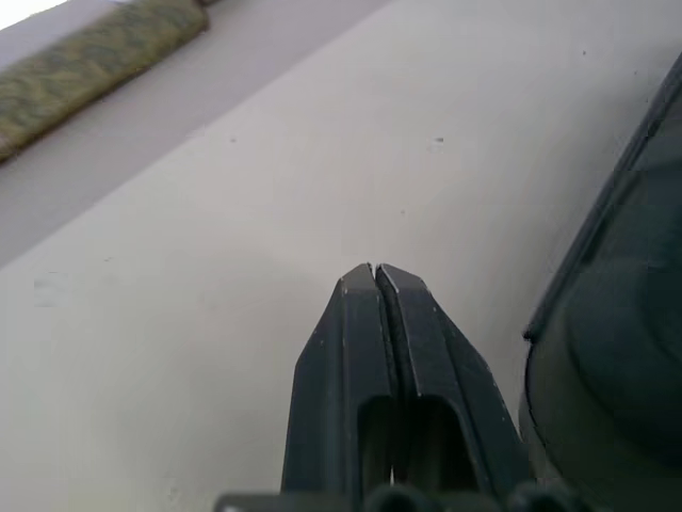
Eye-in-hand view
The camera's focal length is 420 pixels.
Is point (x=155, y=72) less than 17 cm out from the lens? no
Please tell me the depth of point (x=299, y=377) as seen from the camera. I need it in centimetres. 6.4 cm
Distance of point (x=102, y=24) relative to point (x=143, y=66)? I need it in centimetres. 3.5 cm
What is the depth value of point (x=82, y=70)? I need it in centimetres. 27.6 cm
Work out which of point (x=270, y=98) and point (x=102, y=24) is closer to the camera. point (x=270, y=98)
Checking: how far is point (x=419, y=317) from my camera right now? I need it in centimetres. 7.0 cm
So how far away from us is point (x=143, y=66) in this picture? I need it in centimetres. 30.0 cm
